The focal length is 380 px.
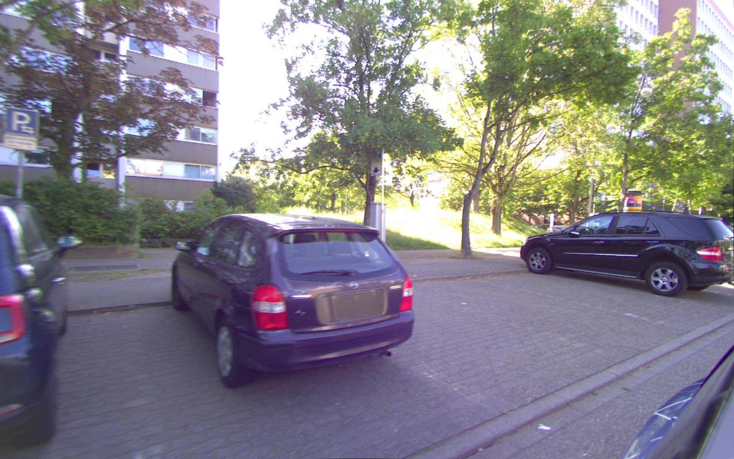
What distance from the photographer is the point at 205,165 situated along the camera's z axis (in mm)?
31132

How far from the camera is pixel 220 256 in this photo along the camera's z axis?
3770 millimetres

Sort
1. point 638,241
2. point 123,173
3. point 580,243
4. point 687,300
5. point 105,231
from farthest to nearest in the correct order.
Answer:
point 123,173, point 105,231, point 580,243, point 638,241, point 687,300

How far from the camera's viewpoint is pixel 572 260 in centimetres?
978

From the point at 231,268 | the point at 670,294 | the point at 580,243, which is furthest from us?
the point at 580,243

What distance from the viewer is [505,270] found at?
10.1 metres

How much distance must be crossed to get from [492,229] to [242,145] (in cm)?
1429

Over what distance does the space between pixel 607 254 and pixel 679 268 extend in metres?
1.39

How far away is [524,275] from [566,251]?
134 cm

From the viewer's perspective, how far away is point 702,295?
8.00 metres

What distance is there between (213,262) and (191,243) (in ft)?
3.92

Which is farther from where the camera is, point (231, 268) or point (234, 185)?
point (234, 185)

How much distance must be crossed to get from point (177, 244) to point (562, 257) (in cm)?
929

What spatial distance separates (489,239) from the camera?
774 inches

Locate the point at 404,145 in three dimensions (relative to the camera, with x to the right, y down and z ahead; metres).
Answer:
(1.21, -2.20, 10.85)

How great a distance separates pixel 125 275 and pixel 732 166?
101ft

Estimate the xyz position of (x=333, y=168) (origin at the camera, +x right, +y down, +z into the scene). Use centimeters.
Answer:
(-120, -234, 1625)

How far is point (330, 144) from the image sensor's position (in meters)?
14.5

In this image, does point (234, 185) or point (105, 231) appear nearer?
point (105, 231)

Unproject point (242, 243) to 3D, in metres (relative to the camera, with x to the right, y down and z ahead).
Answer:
(-1.06, 0.16, 3.37)

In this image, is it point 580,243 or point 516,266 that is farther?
point 516,266

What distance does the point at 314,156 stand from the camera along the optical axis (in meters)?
14.0

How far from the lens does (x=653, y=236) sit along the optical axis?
8.27 m
